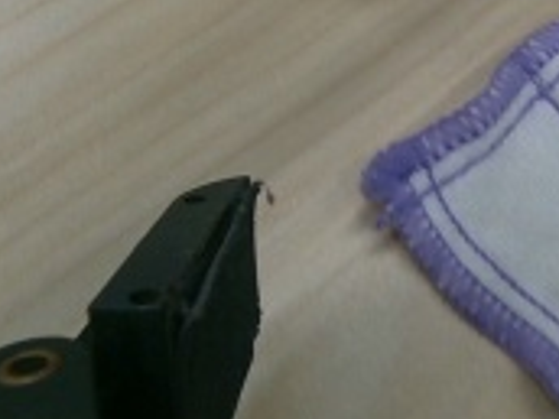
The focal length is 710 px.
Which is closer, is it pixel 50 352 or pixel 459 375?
pixel 50 352

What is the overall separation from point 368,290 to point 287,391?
23 mm

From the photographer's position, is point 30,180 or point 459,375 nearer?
point 459,375

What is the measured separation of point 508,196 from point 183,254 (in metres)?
0.078

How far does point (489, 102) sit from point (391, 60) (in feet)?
0.076

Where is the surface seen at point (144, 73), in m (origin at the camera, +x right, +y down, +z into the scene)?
(-0.028, -0.029, 0.155)

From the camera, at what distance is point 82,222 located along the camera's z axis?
0.142 meters

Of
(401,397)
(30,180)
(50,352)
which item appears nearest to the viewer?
(50,352)

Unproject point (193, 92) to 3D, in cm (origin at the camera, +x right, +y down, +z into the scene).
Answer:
(-1.7, -2.5, 15.2)

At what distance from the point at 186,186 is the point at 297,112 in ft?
0.089

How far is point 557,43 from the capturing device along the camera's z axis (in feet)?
0.486

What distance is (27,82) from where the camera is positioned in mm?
156

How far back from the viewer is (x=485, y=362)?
0.401ft

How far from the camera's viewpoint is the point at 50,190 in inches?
5.71

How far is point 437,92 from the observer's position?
0.146m

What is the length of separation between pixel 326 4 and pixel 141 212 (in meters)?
0.062

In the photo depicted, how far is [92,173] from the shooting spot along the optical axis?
14.6 cm

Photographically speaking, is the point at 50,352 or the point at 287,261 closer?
the point at 50,352

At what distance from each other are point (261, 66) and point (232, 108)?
0.039 ft

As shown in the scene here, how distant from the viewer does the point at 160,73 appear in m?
0.154

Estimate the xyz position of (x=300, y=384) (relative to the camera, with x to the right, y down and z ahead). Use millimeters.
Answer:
(4, 30, 124)

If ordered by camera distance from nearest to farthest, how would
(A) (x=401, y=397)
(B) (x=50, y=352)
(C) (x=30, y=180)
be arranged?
1. (B) (x=50, y=352)
2. (A) (x=401, y=397)
3. (C) (x=30, y=180)

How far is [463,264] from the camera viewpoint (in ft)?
0.427
